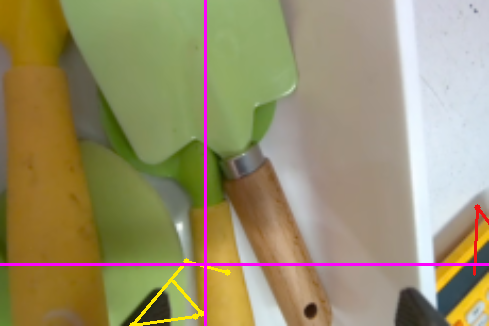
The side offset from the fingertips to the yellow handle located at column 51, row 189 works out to 6.7 centimeters to the left.
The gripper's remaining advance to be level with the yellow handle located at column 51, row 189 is 1.6 centimeters.
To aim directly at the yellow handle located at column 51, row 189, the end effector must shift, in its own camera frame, up.
